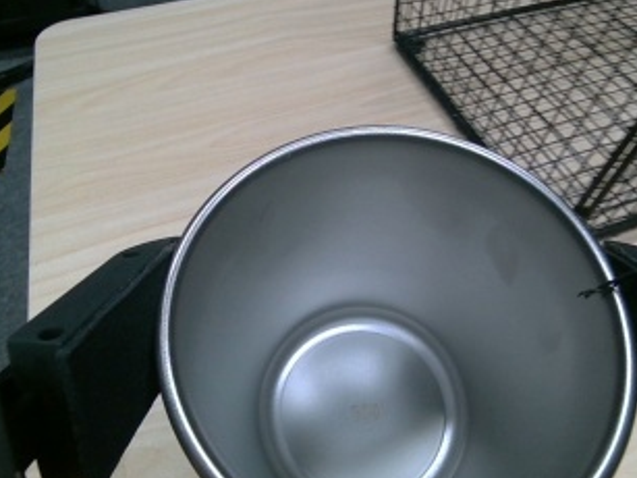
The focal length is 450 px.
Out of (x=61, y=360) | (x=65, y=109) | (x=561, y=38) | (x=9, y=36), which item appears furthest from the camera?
(x=9, y=36)

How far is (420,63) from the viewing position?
0.307 m

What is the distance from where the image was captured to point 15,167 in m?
1.151

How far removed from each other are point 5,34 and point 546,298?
67.57 inches

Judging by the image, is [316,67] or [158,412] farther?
[316,67]

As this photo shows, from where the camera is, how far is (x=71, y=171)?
0.896ft

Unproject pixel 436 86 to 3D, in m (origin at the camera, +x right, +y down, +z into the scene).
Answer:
(0.079, -0.101, 0.292)

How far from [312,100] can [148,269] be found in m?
0.241

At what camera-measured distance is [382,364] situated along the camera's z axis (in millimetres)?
116

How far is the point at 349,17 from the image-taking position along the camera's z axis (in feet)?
1.174

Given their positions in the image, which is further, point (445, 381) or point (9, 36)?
point (9, 36)

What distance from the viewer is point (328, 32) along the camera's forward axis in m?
0.347

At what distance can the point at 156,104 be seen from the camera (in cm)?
30.5

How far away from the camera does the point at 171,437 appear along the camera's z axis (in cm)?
18.6

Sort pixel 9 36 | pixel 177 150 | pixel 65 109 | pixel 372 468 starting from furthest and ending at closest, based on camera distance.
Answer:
pixel 9 36, pixel 65 109, pixel 177 150, pixel 372 468

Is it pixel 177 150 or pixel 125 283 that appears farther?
pixel 177 150

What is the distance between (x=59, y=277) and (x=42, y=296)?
0.037 ft

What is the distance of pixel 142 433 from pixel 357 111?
0.707 feet

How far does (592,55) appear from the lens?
31.8 cm

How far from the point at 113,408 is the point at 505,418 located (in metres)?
0.076

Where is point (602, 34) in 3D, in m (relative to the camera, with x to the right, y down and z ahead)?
(0.221, -0.159, 0.332)

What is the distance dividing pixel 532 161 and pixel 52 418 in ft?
0.870

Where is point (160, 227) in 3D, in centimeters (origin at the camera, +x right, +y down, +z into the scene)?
(-8.3, -0.6, 24.7)
